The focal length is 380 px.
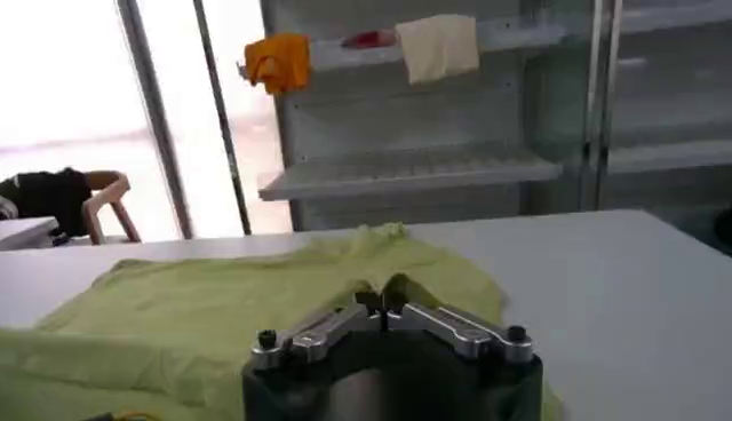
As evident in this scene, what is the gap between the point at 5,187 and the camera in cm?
160.3

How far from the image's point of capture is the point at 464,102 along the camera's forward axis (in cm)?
138.8

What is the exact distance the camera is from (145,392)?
12.16 inches

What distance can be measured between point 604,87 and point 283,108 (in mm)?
1067

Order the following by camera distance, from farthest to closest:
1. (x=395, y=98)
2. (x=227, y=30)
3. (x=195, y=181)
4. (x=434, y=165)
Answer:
(x=195, y=181) → (x=227, y=30) → (x=395, y=98) → (x=434, y=165)

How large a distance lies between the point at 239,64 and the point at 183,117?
0.833m

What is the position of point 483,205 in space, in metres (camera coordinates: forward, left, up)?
(1.477, -0.440, 0.049)

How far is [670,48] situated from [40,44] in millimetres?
2603

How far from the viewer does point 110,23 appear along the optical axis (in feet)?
5.500

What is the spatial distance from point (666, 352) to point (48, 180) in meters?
2.167

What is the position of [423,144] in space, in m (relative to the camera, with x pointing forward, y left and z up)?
(1.458, -0.205, 0.280)

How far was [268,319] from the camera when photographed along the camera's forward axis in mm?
392

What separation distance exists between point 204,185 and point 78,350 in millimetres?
1660

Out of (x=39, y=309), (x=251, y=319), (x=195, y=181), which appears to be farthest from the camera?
(x=195, y=181)

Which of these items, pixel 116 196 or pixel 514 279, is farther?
pixel 116 196

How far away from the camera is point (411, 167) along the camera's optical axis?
122.3 cm

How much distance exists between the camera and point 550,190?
124.0 centimetres

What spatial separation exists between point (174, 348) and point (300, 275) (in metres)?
0.168

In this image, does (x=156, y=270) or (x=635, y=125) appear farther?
(x=635, y=125)

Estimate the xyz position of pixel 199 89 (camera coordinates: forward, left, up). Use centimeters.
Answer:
(172.1, 78.0, 58.4)

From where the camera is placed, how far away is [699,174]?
1341 millimetres

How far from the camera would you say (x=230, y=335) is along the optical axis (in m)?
0.372

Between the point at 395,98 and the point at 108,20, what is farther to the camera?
the point at 108,20
